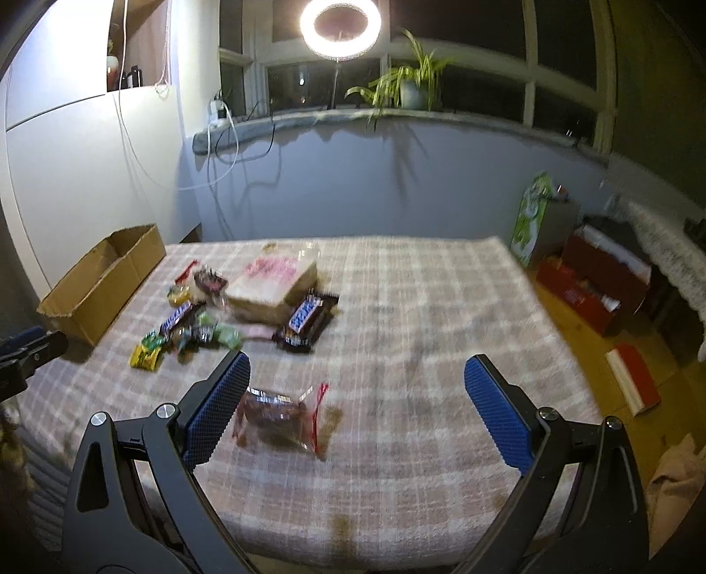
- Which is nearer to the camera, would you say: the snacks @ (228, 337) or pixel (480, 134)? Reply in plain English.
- The snacks @ (228, 337), by the look of it.
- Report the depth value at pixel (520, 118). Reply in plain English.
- Estimated at 121.1 cm.
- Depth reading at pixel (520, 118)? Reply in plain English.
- The camera is 121.4 cm from pixel (520, 118).
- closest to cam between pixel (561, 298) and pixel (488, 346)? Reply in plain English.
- Pixel (488, 346).
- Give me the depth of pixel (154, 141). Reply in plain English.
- 55.0 cm, roughly.
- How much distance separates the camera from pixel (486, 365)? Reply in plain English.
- 9.4 cm, roughly.
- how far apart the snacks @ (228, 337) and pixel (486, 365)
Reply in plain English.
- ~25.6 cm
